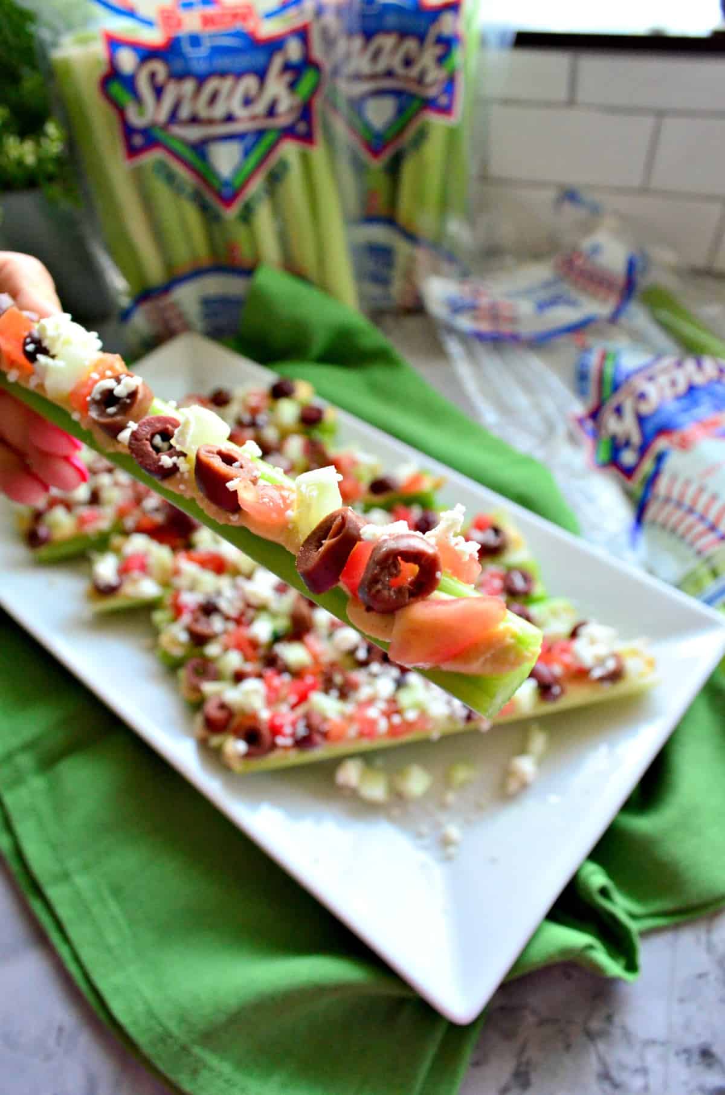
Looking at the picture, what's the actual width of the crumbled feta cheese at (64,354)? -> 12 millimeters
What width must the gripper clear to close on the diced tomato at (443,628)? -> 11 millimeters
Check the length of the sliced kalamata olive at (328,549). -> 16 millimeters
